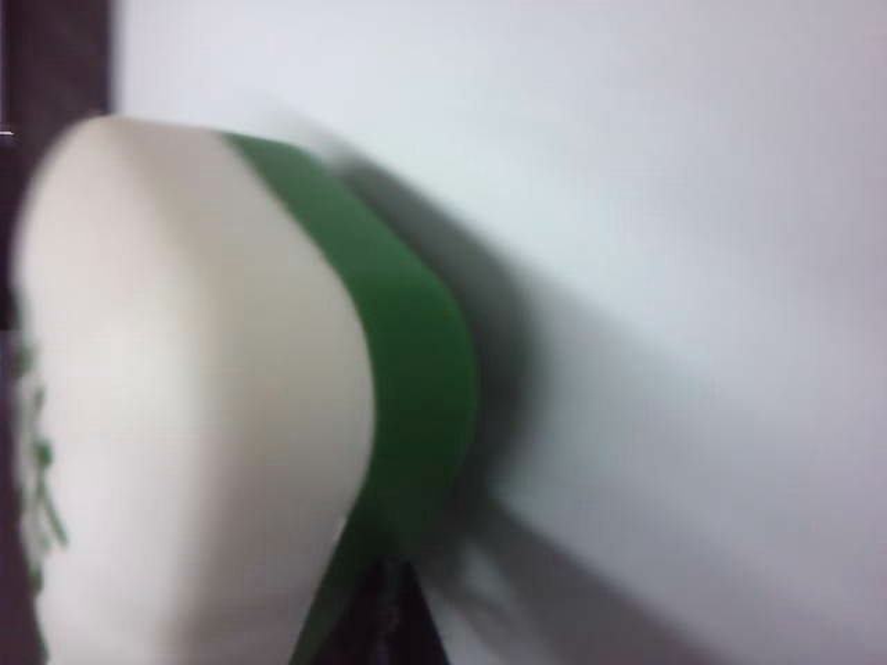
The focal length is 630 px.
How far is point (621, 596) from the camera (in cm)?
10.0
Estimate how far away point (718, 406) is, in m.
0.085
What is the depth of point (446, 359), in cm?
9.6
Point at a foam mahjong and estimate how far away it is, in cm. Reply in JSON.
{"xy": [196, 402], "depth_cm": 7.3}
